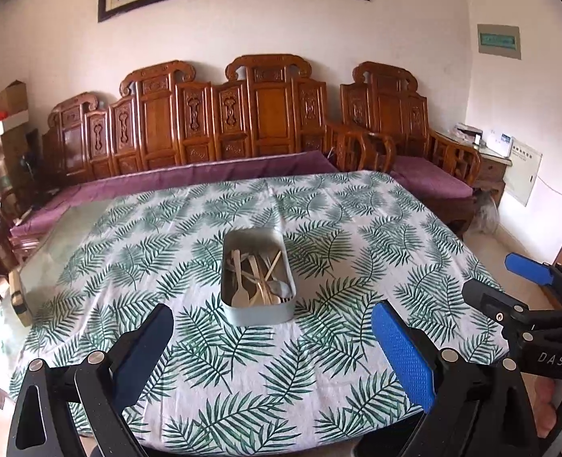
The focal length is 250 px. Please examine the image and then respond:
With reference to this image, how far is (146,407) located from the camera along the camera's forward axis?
0.816ft

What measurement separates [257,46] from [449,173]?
1449 mm

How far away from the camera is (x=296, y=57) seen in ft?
4.089

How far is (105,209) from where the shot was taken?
738 millimetres

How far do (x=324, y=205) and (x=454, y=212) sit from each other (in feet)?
3.139

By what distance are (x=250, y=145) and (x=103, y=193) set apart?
0.915 metres

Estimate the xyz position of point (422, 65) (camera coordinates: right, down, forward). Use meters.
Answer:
(1.063, -1.218, 1.332)

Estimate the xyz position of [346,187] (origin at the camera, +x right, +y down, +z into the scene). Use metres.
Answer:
(0.228, -0.143, 0.832)

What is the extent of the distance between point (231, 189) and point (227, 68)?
0.932 meters

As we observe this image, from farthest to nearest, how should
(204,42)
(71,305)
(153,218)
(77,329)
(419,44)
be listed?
(419,44)
(204,42)
(153,218)
(71,305)
(77,329)

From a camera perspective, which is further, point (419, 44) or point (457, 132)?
point (457, 132)

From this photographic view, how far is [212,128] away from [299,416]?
1456mm

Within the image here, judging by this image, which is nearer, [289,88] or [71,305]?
[71,305]

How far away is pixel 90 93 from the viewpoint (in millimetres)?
1120

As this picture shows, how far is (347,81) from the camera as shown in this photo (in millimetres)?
1382

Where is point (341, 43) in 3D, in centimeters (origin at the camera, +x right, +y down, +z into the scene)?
(40.0, -120.1, 124.5)

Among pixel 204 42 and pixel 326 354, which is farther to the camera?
pixel 204 42

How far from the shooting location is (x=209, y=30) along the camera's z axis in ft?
3.648

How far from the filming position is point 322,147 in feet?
4.874

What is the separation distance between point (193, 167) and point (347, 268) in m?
1.123

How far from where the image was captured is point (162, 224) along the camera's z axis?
64.5 centimetres

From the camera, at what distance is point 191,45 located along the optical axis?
114.2cm

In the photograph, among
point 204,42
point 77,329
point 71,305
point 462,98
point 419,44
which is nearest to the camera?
point 77,329
